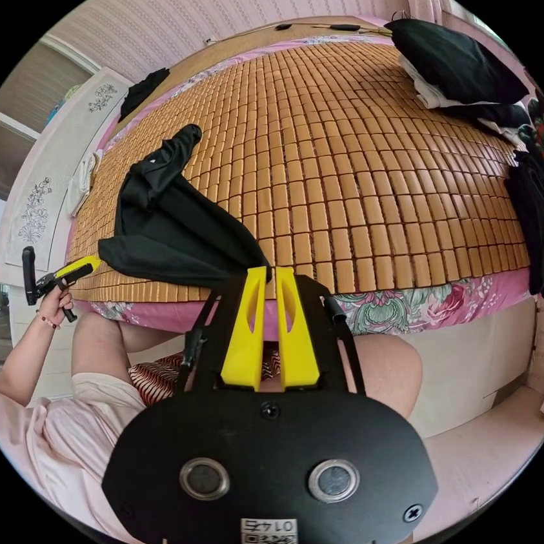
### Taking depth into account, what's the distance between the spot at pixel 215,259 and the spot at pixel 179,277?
7.7 centimeters.

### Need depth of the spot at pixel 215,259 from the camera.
27.3 centimeters.

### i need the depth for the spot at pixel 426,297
18.3 centimeters.

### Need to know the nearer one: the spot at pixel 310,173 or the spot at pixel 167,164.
The spot at pixel 310,173.

